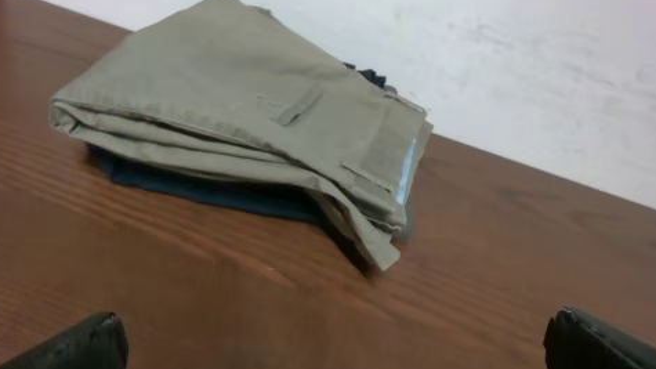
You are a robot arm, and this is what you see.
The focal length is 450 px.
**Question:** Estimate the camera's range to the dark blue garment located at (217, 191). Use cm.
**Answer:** 37 cm.

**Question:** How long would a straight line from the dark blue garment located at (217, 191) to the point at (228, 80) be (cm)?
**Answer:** 10 cm.

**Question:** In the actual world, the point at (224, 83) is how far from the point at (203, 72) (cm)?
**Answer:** 2 cm.

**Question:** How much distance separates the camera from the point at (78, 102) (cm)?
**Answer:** 32 cm.

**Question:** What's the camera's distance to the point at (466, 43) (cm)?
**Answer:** 54 cm.

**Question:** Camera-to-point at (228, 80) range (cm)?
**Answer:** 39 cm.

